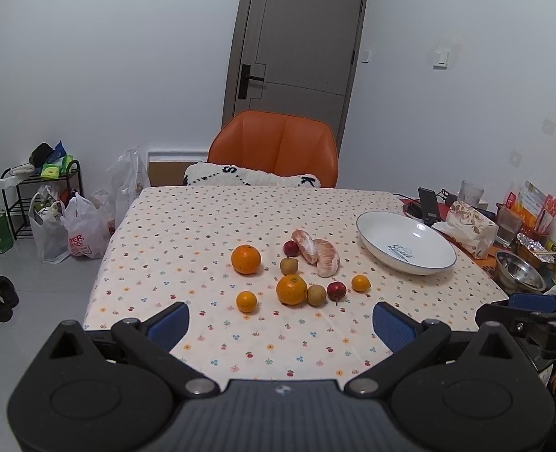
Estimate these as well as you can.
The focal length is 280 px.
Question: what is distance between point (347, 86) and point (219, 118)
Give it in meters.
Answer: The distance is about 0.946 m.

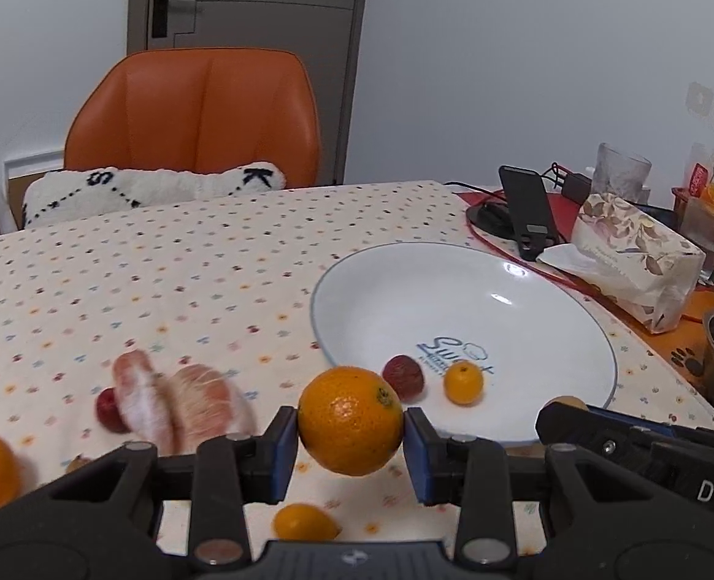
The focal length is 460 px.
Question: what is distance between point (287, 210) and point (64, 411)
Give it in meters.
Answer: The distance is about 0.326 m.

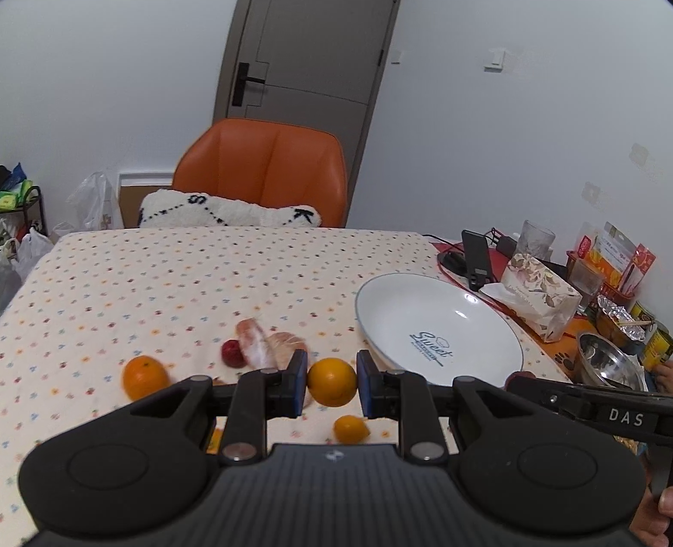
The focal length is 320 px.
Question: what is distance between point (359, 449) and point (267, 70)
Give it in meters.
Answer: The distance is about 1.742 m.

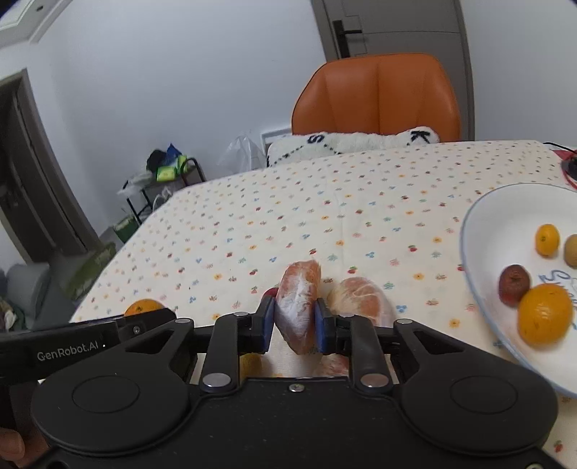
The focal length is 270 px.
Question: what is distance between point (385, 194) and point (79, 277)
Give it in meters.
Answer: The distance is about 2.601 m.

